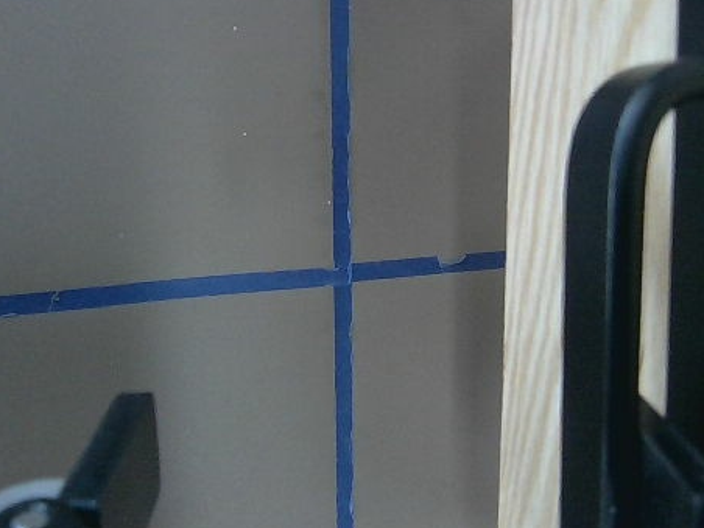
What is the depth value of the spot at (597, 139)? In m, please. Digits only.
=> 0.126
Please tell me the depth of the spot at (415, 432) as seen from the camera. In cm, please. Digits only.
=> 41.2
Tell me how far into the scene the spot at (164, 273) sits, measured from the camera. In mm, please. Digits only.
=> 348
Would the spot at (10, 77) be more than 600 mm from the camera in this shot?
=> no
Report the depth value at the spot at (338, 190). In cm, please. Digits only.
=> 36.7
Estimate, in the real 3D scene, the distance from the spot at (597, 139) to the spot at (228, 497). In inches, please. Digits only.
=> 12.3
